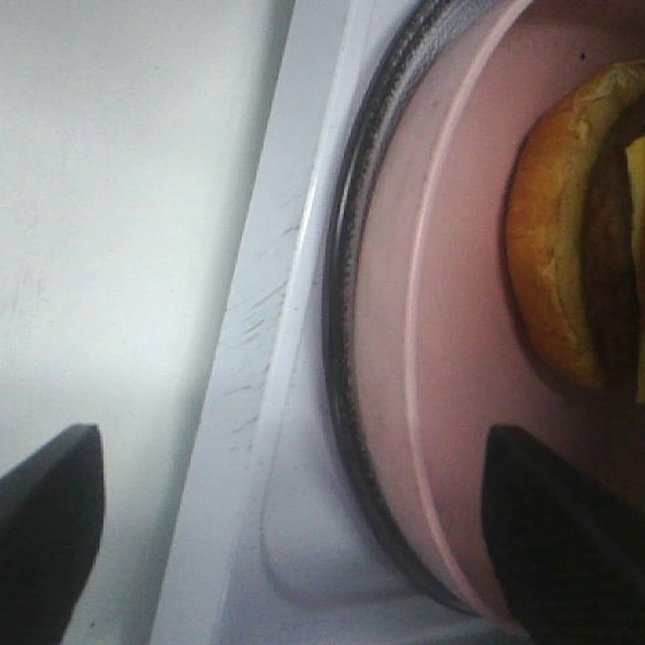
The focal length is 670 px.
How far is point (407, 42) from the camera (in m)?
0.184
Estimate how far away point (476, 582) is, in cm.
18.6
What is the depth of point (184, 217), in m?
0.210
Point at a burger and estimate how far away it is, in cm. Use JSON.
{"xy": [617, 202], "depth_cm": 18.9}
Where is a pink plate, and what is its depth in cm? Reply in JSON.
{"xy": [445, 366], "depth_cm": 21.1}
